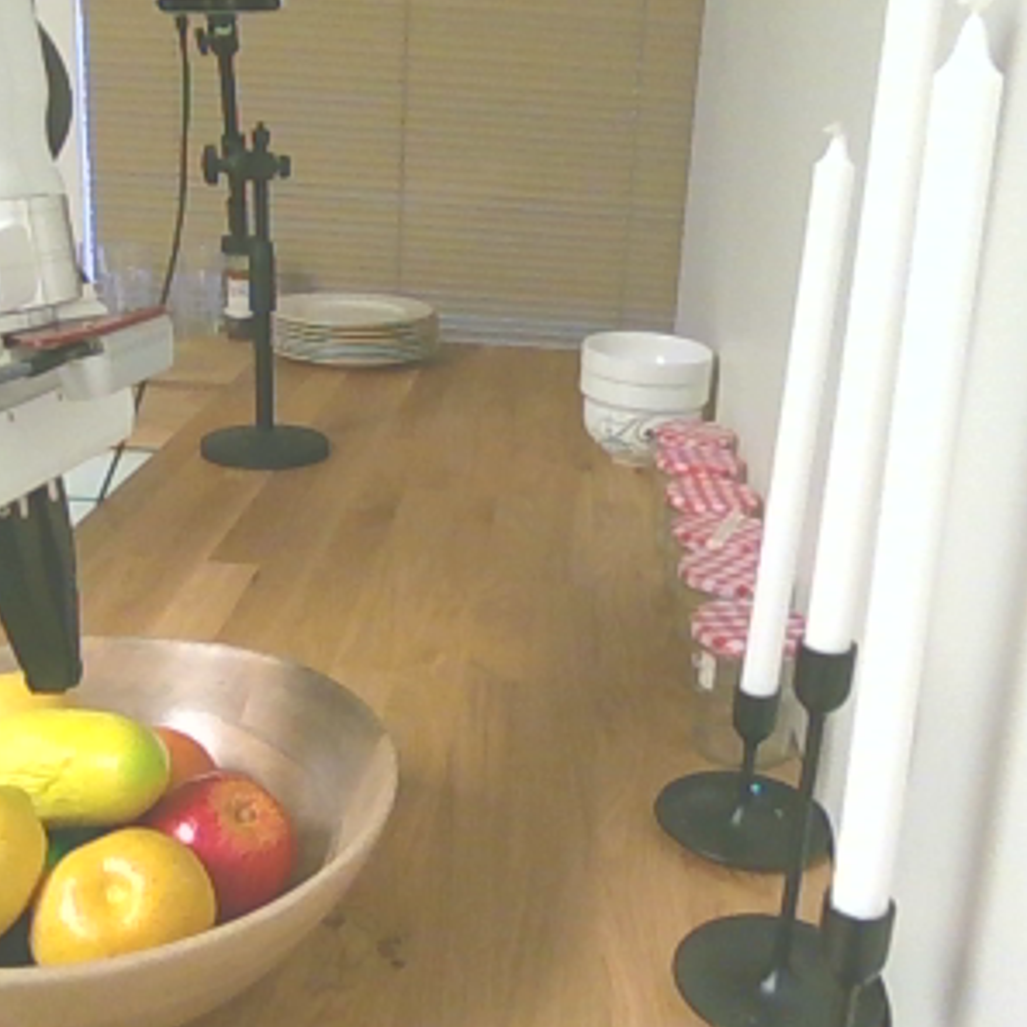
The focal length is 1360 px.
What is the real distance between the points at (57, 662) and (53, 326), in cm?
15.2
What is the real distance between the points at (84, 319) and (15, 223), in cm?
9.1
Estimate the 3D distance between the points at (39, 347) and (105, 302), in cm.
6.1
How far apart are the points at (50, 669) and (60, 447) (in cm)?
10.1
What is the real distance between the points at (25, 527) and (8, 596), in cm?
3.5
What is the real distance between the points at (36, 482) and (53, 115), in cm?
19.0
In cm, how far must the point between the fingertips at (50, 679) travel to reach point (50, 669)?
1.4
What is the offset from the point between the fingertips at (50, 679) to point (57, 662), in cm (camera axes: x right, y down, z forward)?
0.8, -1.0, -1.5
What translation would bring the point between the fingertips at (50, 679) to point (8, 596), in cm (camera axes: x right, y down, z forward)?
-1.1, -4.0, -2.5
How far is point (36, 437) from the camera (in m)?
0.594
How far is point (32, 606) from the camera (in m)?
0.606
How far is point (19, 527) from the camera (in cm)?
59.1
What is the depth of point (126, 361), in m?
0.673
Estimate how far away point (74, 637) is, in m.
0.631
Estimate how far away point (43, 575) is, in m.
0.608
